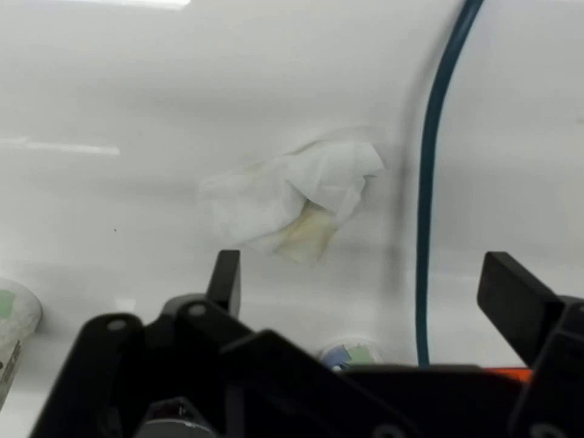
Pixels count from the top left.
- I'd like to know which is nearer the camera: pixel [198, 277] or pixel [336, 130].
= pixel [336, 130]
- Give me the range from the camera to pixel [563, 184]. I need it in cm.
= 31.3
- Roughly how far is pixel [104, 167] from pixel [55, 261] in the actual scene, in cm?
= 10.2
- How much distance lies between pixel [104, 346] and pixel [336, 130], point to point, in cm?
= 21.9
- Give me the depth of pixel [55, 261]. I need it in cm.
= 34.6
